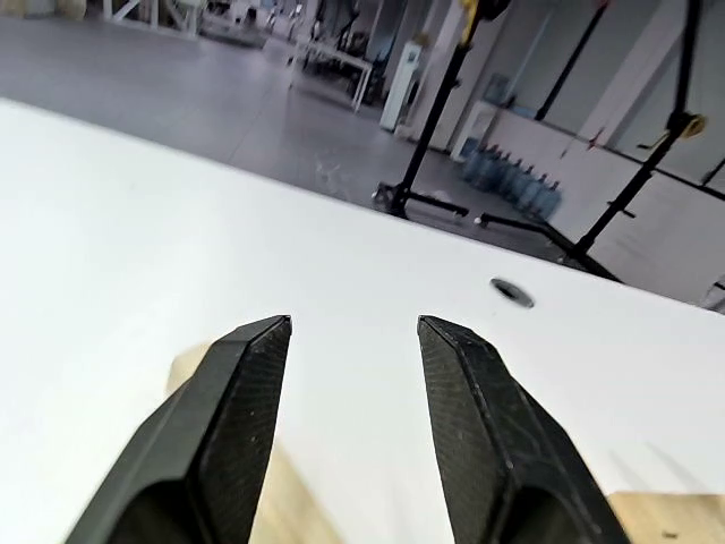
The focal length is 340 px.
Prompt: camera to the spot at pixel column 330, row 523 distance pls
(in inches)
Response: Approximately 6 in.

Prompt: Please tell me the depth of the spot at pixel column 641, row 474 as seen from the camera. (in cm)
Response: Approximately 25 cm.

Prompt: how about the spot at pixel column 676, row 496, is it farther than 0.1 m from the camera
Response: Yes.

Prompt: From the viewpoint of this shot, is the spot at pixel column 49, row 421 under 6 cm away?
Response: No.

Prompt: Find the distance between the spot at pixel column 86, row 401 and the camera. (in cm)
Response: Approximately 16 cm.

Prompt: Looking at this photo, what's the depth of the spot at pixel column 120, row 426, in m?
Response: Approximately 0.16 m.

